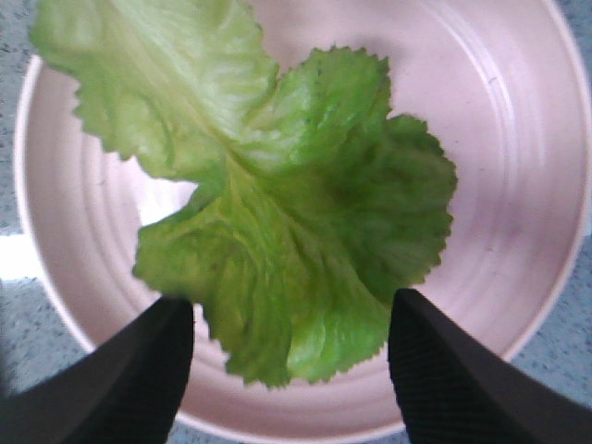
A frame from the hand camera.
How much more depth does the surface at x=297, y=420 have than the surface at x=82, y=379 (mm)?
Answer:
110 mm
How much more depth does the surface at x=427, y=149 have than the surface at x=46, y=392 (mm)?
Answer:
108 mm
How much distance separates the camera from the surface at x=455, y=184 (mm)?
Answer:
184 mm
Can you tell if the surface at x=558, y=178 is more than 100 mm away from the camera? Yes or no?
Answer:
Yes
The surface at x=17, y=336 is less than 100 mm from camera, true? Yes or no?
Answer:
No
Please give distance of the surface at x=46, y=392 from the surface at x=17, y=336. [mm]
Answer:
144 mm
